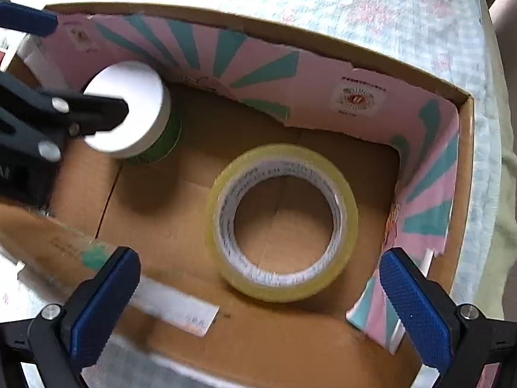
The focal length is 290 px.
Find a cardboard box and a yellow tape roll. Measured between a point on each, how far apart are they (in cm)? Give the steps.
Cardboard box: pixel (302, 349), depth: about 13.2 cm
Yellow tape roll: pixel (263, 163), depth: about 17.7 cm
Offset in the image plane: about 10.4 cm
Depth offset = 17.7 - 13.2 = 4.5 cm
Distance = sqrt(offset in the image plane^2 + depth offset^2) = sqrt(10.4^2 + 4.5^2) = 11.3 cm
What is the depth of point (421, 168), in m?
0.161
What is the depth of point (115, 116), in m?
0.119
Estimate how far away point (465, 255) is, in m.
0.186
